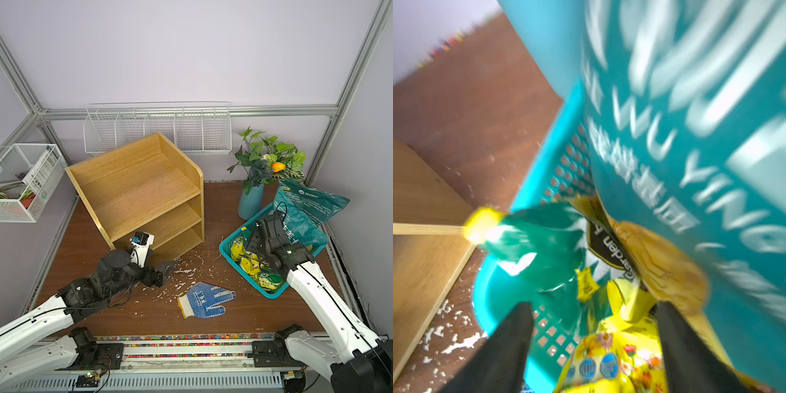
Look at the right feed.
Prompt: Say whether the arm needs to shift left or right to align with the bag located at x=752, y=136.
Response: It's right for the bag located at x=752, y=136.

